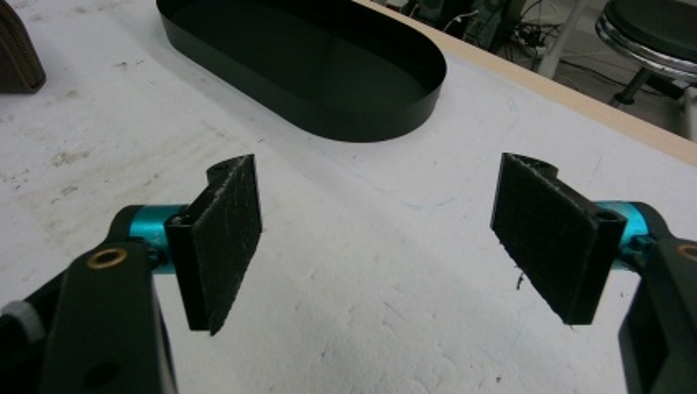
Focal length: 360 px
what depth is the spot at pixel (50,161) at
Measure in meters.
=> The camera is 0.237m from the spot at pixel (50,161).
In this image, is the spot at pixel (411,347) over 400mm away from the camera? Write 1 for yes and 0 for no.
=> 0
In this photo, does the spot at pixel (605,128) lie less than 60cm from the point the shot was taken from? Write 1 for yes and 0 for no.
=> 1
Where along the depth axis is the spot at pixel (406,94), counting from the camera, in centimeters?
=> Approximately 31.7cm.
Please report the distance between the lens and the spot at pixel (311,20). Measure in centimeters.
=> About 38.5cm from the camera.
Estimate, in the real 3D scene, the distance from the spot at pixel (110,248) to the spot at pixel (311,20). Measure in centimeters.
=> Just about 37.2cm.
